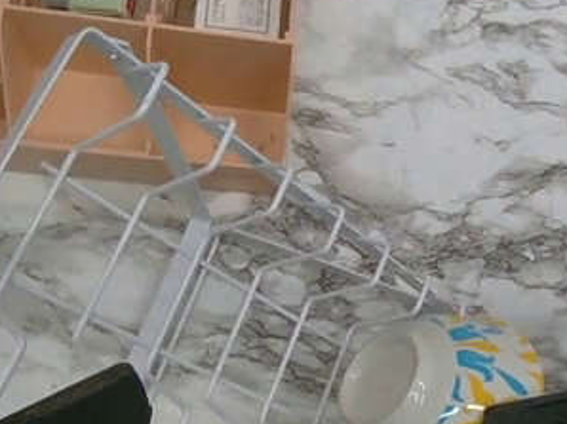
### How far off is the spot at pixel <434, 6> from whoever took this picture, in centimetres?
~57.6 centimetres

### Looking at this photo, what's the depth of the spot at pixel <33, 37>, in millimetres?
~473 millimetres

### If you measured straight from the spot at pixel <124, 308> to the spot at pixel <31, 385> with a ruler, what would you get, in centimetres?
~7.0 centimetres

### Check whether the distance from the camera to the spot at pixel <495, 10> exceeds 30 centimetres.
yes

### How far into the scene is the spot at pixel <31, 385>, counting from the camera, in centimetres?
~46.4 centimetres

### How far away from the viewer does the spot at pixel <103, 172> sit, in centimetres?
~49.9 centimetres

